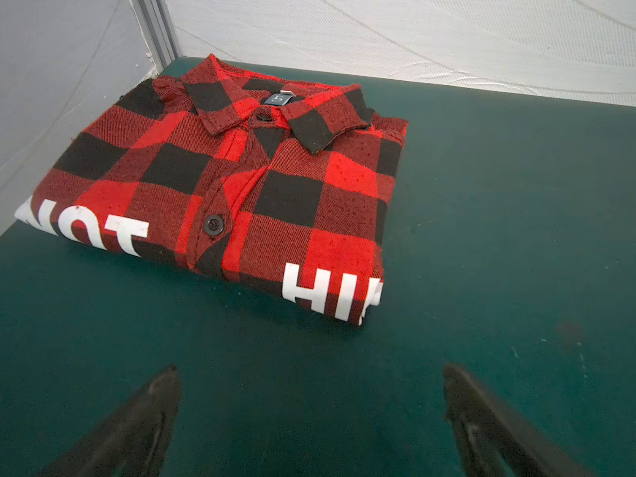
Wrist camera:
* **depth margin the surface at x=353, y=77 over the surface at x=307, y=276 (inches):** 8
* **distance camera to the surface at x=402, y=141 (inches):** 9
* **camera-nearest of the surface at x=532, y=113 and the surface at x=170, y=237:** surface at x=170, y=237
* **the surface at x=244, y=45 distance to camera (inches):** 14
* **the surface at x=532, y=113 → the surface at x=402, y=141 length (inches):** 9
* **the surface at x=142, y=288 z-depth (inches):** 7
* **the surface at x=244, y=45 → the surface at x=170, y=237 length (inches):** 13
